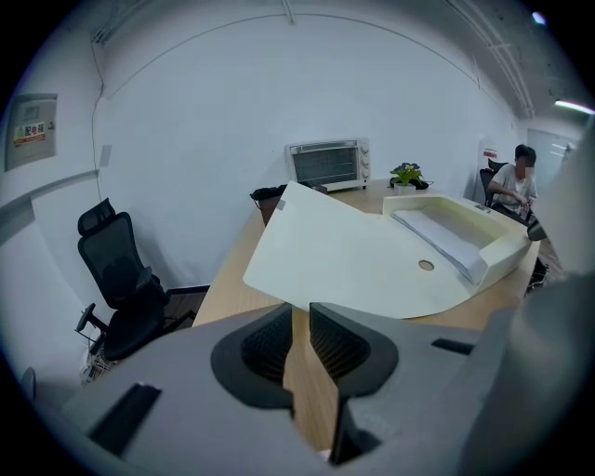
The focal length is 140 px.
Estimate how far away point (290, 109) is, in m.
0.670
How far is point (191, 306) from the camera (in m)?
1.140
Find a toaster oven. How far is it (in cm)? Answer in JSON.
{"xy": [326, 165], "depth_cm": 63.7}
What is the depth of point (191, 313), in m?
1.049
